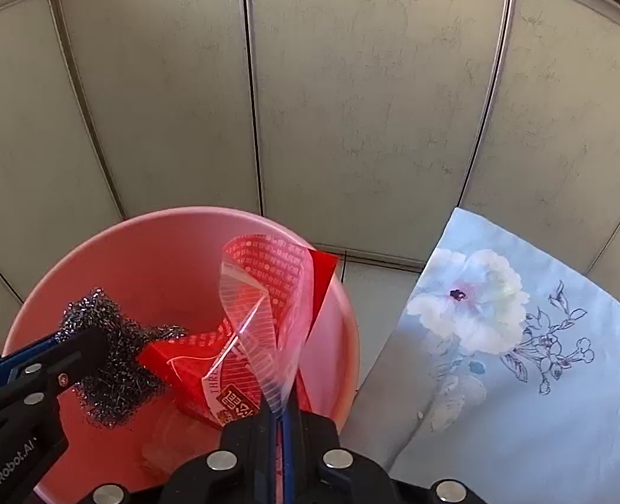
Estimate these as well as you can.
Tell me how far into the scene the spot at (504, 232) sits, measured from the camera. Approx. 24.9 centimetres
Tell me how far into the scene the red snack bag at (263, 318) sits, measured from the camera. Approx. 12.5 centimetres
Tell me how far into the scene the spot at (236, 164) sits, measured from the camera. Approx. 70.1 centimetres
